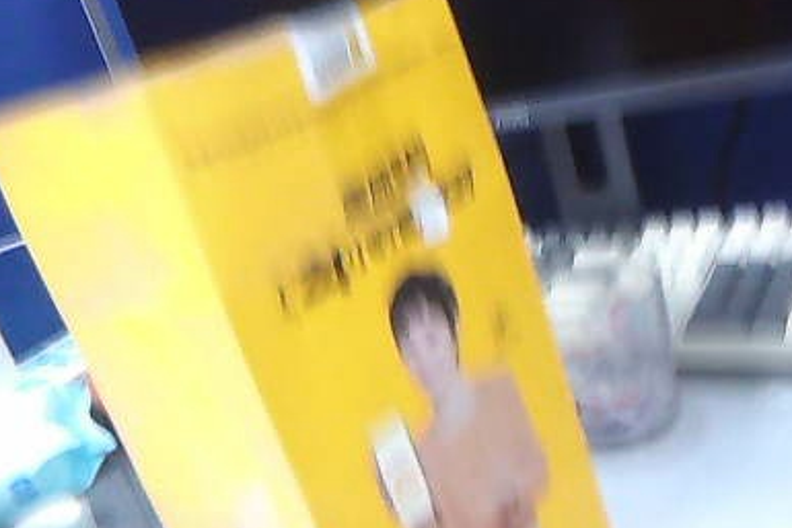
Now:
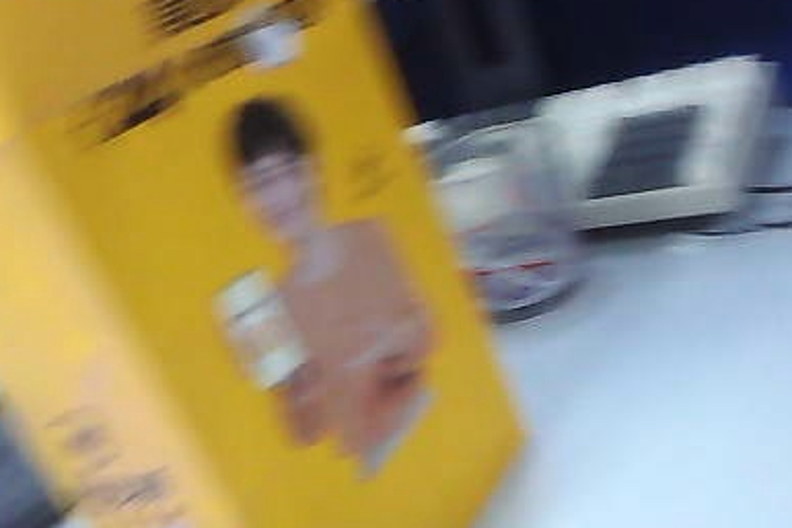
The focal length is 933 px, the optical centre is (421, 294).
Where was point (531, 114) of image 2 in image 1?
[632, 246]
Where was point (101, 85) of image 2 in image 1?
[297, 263]
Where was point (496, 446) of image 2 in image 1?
out of view
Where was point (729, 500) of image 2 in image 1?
out of view
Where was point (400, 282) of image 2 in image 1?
[521, 431]
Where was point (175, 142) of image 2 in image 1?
[349, 310]
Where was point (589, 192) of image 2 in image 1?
[687, 333]
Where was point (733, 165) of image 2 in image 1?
out of view
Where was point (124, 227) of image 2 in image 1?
[301, 386]
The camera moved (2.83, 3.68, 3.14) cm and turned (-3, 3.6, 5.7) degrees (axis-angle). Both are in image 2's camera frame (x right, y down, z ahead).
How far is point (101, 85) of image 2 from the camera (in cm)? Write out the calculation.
Match in image 1: (297, 263)
Lens distortion: small
Corrected for the turn = (297, 263) rotated by (3, -3.6, -5.7) degrees = (231, 229)
Disparity in y = 229 - 85 = 144 px
Pixels from centre = 229 - 294 = -65 px
Depth = (focal length * move down - pixels from centre * move ahead) / disparity = (933 * 3.68 - (-65) * 3.14) / 144 = (3433.44 - (-204.1)) / 144 = 3637.54 / 144 = 25.3 cm
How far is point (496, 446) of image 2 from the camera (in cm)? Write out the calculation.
Match in image 1: out of view, so can't triangulate
Estimated depth: about 39.5 cm
